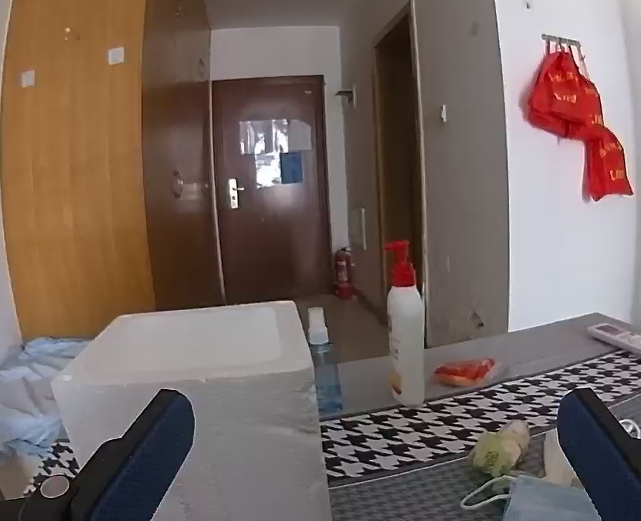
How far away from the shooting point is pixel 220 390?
252 mm

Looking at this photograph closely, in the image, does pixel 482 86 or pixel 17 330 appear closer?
pixel 17 330

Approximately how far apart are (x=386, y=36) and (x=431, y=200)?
1.190 metres

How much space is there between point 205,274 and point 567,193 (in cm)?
221.1

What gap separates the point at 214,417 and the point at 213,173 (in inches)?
146.84

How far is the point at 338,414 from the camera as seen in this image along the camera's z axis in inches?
19.65

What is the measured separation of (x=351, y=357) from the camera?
255.2 cm

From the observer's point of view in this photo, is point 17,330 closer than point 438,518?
No

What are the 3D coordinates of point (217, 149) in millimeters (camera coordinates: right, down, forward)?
(-925, -971, 3748)

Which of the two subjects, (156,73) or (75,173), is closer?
(75,173)

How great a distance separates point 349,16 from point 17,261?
127.60 inches

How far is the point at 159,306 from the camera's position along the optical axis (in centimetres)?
146.6

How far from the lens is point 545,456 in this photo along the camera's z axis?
0.343m

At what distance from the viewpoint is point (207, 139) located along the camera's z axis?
3501mm

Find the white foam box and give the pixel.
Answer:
[200,423]

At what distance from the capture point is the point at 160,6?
148.7 cm

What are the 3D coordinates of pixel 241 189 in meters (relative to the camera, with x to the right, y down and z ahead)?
(-0.709, -0.622, 3.834)

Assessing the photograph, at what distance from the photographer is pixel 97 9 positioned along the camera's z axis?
122.4cm
